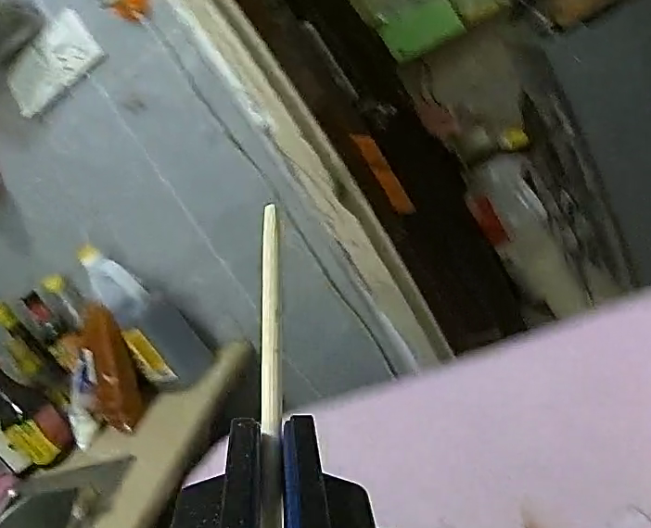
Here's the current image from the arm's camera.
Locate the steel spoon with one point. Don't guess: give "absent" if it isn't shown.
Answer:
absent
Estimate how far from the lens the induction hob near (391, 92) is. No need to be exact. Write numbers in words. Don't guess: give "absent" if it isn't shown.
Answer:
absent
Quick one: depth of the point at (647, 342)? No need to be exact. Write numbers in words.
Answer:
Thirty-eight centimetres
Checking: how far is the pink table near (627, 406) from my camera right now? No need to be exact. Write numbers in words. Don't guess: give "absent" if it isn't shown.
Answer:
Thirty-five centimetres
